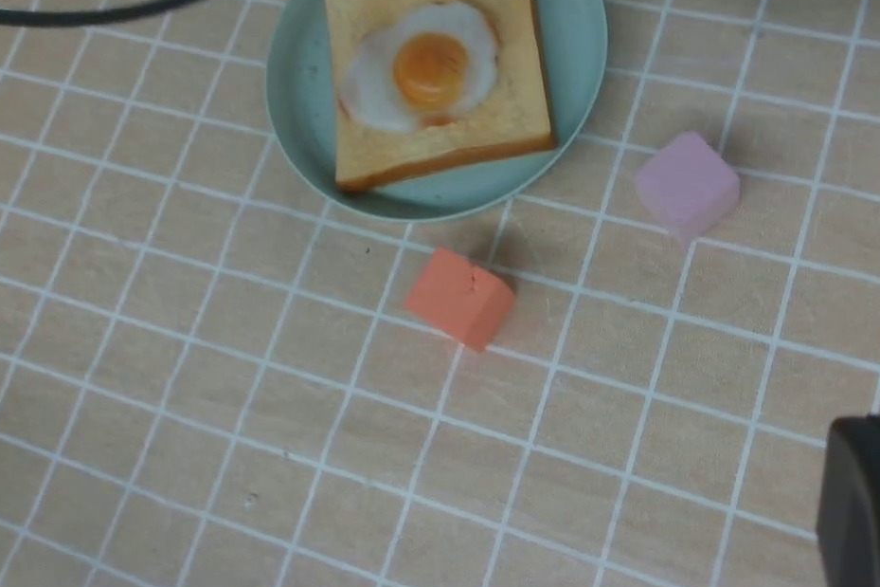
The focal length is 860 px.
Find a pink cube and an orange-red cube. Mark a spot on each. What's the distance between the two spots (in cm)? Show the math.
Pink cube: pixel (686, 181), depth ≈ 39.2 cm
Orange-red cube: pixel (458, 298), depth ≈ 39.8 cm
Offset in the image plane ≈ 11.7 cm
Depth offset = 39.8 - 39.2 = 0.6 cm
Total distance = √(offset in the image plane² + depth offset²) = √(11.7² + 0.6²) = 11.7 cm
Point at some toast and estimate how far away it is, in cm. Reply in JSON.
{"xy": [500, 132], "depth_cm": 43.4}
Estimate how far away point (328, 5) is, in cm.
47.7
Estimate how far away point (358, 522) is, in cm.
41.3
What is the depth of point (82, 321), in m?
0.474
